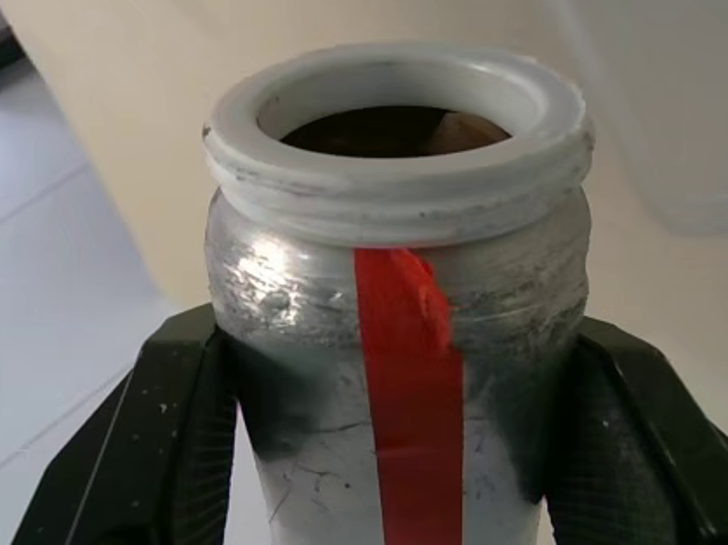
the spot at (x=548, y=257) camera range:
6.9 cm
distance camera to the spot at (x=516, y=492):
8.4 cm
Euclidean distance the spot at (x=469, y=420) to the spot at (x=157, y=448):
3.2 cm
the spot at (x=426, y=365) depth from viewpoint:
6.8 cm
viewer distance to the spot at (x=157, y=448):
6.5 cm
